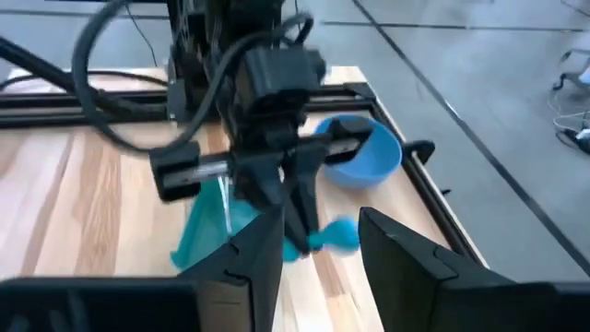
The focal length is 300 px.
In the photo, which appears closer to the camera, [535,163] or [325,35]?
[535,163]

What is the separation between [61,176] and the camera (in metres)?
0.46

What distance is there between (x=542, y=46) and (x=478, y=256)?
4035mm

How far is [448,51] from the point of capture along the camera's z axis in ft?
9.69

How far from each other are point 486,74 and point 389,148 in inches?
112.92

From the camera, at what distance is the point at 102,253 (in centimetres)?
39.6

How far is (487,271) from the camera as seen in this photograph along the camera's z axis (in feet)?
0.20

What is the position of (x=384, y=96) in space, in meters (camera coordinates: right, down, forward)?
(0.692, -0.542, 2.302)

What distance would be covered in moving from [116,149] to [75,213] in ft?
0.42

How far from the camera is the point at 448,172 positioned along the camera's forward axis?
1.87 meters

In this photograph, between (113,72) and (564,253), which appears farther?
(564,253)

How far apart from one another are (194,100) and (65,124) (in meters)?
0.23

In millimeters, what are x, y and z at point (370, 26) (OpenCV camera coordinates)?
(772, -1443, 3061)

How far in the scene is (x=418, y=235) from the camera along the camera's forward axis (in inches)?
3.08

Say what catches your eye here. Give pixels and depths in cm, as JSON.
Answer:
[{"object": "teal spoon", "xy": [334, 236], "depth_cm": 20.9}]

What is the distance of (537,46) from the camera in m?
3.28

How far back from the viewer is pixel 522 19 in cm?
372.5

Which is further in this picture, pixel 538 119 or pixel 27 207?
pixel 538 119
